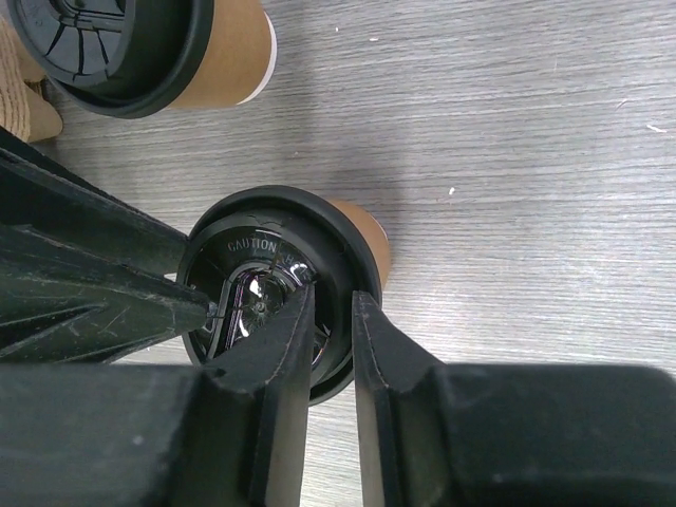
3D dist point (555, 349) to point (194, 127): 0.25 meters
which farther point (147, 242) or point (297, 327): point (147, 242)
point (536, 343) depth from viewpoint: 0.23 meters
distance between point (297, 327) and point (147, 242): 0.08 meters
